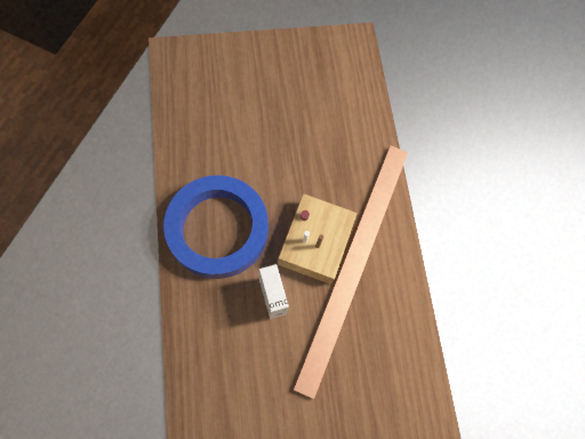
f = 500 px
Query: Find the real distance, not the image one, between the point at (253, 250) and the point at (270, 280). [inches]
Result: 2.1 in
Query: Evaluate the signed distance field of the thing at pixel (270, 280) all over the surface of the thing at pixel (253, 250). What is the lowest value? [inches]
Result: 0.7 in
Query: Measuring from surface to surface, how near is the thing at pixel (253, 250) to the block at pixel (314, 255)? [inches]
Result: 0.8 in
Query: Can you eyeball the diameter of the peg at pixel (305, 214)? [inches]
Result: 0.4 in
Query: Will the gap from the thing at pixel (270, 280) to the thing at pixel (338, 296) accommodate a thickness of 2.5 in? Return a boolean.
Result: false
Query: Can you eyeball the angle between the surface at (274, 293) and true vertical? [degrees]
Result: 90 deg
